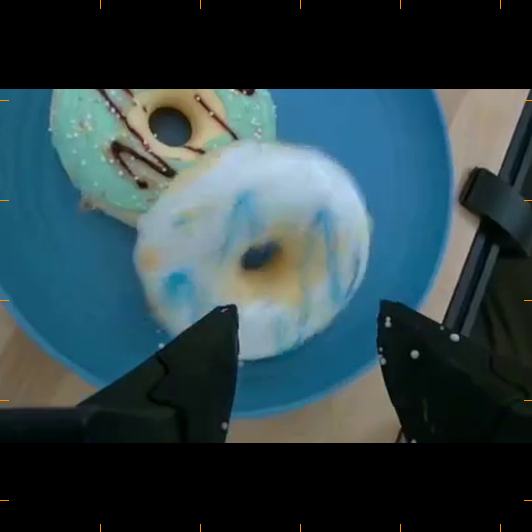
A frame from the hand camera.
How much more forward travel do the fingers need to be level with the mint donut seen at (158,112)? About 0.08 m
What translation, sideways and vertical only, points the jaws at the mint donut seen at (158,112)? 0.05 m to the left, 0.05 m up
